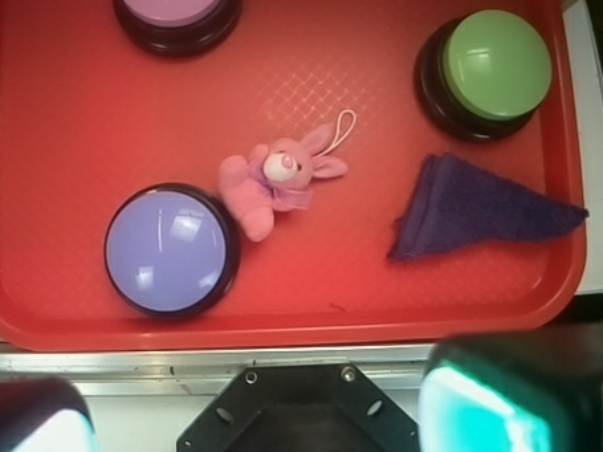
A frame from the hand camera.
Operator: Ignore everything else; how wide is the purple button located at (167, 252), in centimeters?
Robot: My estimate is 8.5 cm.
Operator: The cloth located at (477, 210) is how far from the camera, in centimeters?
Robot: Looks like 28.1 cm.
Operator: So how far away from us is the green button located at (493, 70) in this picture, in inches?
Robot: Roughly 10.6 in from the viewpoint.
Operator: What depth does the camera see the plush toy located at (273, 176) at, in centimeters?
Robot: 26.8 cm or so.
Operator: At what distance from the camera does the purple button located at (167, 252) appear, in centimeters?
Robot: Close to 27.1 cm.
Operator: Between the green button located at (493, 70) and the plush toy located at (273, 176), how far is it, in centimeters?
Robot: About 15.6 cm apart.
